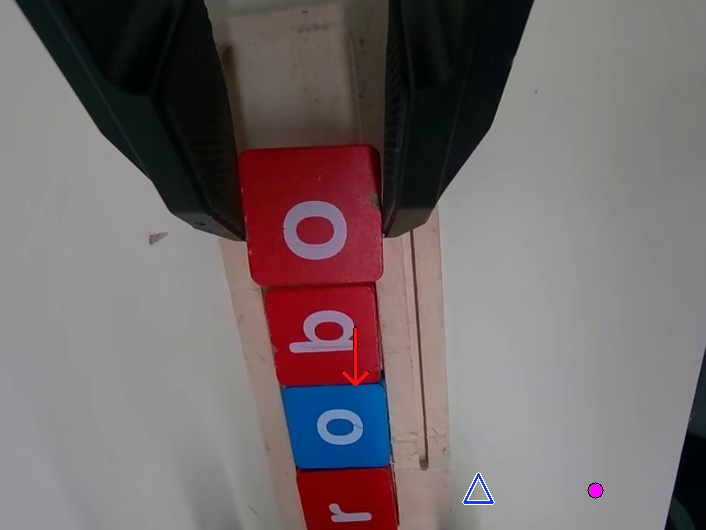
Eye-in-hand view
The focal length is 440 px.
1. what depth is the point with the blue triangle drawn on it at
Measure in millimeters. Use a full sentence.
The z-distance from the camera to the point with the blue triangle drawn on it is 149 mm.
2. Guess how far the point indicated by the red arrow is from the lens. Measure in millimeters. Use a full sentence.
In this image, the depth of the point indicated by the red arrow is roughly 126 mm.
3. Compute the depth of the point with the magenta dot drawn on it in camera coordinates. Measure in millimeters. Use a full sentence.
The point with the magenta dot drawn on it lies at roughly 149 mm from the camera.
